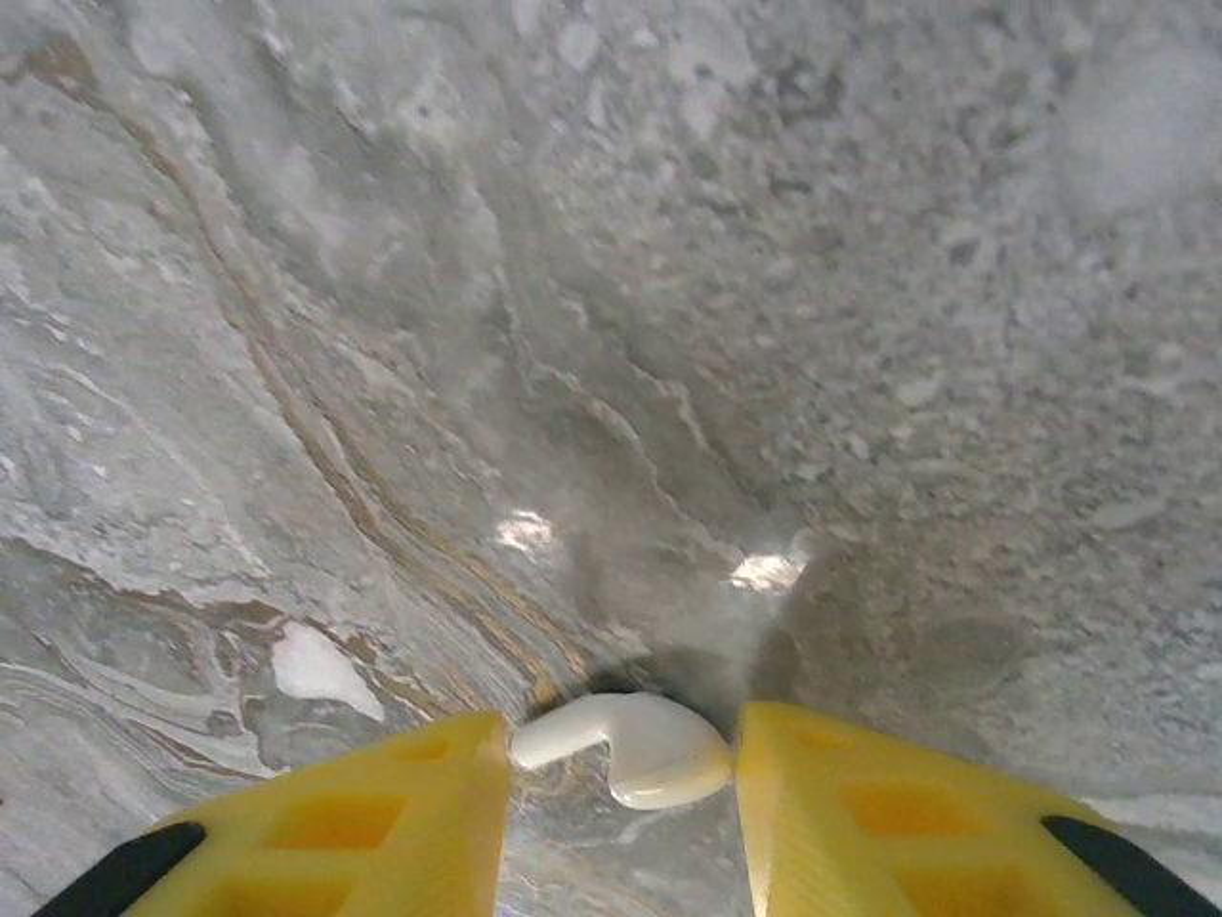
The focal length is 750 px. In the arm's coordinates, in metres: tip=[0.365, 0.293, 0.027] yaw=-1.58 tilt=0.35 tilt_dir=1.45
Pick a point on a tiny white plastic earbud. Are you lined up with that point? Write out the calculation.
Tiny white plastic earbud: at (631, 746)
Going straight down, the gripper lands at: (632, 721)
Offset right in the picture ≈ 0.000 m
Offset up in the picture ≈ -0.003 m
Picture right, in the arm's axes = (cos(yaw), sin(yaw)) = (cos(-1.58), sin(-1.58)) = (-0.009, -1.000)
Picture up, in the arm's axes = (-sin(yaw), cos(yaw)) = (1.000, -0.009)
Move = offset right × picture right + offset up × picture up = 0.000 × (-0.009, -1.000) + (-0.003) × (1.000, -0.009) = (-0.003, 0.000) m
New position = tip + move = (0.365, 0.293) + (-0.003, 0.000) = (0.362, 0.293) m
Distance to move = √((-0.003)² + 0.000²) = 0.003 m
Lined up (within 0.02 m)? 0.003 < 0.02, so yes
